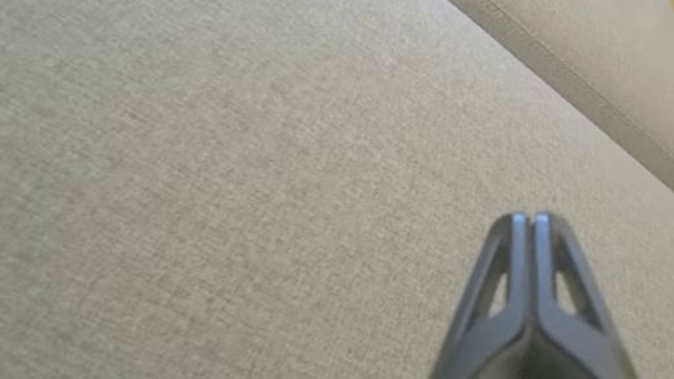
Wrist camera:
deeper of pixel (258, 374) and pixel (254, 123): pixel (254, 123)
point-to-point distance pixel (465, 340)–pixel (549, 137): 32.4 cm
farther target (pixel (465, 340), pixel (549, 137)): pixel (549, 137)
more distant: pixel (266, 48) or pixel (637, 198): pixel (637, 198)
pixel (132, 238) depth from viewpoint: 20.0 cm
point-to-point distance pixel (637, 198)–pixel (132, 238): 32.3 cm
